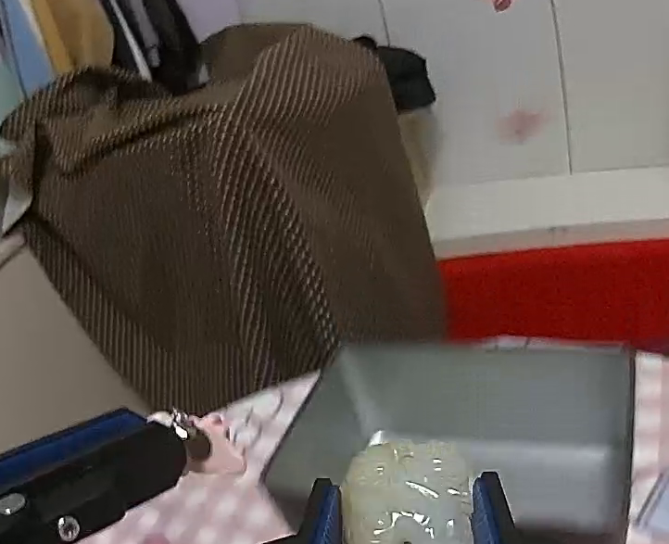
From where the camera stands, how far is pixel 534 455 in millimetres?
270

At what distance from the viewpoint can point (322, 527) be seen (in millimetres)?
100

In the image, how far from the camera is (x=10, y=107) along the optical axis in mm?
941

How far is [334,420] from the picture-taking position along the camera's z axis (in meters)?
0.276

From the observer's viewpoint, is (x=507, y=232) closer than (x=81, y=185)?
No

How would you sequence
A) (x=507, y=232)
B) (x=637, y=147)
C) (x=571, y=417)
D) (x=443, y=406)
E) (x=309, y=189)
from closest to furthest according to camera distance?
1. (x=571, y=417)
2. (x=443, y=406)
3. (x=309, y=189)
4. (x=507, y=232)
5. (x=637, y=147)

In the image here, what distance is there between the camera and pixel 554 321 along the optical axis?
46.79 inches

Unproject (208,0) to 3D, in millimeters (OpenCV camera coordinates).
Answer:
(-330, -697, 1324)

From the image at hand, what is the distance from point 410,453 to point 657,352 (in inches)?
49.47

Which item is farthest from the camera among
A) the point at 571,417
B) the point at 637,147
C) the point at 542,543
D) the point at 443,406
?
the point at 637,147

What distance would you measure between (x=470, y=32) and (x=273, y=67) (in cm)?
66.8

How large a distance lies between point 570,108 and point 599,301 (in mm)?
503

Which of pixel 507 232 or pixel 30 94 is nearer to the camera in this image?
pixel 30 94

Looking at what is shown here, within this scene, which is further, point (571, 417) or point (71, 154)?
point (71, 154)

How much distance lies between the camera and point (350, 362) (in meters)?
0.289

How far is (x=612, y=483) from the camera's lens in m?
0.236

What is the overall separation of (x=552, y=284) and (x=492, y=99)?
0.504 m

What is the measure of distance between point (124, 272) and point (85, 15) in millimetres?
561

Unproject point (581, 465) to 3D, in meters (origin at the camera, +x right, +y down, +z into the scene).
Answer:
(0.122, 0.094, 0.254)

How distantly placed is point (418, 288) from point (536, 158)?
1.845ft

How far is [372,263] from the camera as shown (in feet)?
3.127

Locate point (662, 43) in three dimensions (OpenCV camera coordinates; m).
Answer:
(0.757, -0.586, 1.141)

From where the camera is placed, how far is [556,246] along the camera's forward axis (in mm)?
1154
